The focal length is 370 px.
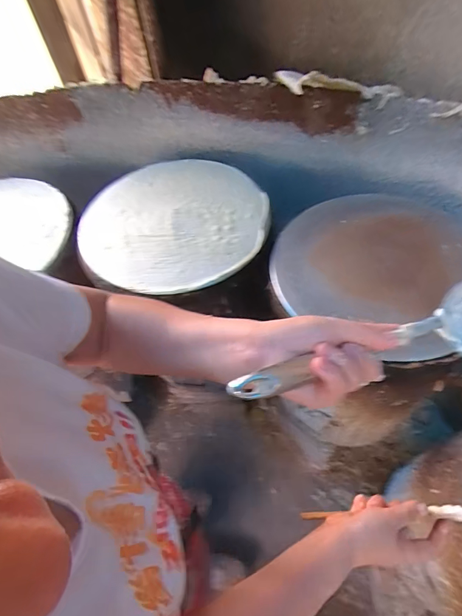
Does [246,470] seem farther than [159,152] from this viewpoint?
Yes

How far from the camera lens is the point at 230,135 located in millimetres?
908

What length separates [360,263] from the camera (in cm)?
65.4

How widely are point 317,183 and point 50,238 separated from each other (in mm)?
649

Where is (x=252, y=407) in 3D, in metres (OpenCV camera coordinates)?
(0.083, 0.380, 1.403)

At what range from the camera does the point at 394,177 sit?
0.828 m

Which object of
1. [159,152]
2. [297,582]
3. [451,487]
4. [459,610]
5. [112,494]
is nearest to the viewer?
[112,494]

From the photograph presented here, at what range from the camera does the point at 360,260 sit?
65.8 centimetres

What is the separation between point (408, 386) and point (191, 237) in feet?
1.570

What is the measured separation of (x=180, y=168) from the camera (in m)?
0.864

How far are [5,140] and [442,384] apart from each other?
1.272 m

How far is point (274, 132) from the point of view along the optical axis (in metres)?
0.869

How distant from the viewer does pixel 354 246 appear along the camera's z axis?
2.215 feet

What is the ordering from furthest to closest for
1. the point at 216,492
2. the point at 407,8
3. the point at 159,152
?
the point at 216,492
the point at 159,152
the point at 407,8

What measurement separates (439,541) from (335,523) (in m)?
0.119

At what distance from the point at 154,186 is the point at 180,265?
25.7cm

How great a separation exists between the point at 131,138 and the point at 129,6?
35.8cm

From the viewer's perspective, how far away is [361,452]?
1.328m

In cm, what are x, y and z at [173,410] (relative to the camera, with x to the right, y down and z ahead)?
(-22.7, 40.6, 145.2)

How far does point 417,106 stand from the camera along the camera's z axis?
699mm

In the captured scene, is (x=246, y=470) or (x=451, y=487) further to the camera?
(x=246, y=470)

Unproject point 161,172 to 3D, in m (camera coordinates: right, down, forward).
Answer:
(-0.162, -0.317, 0.855)
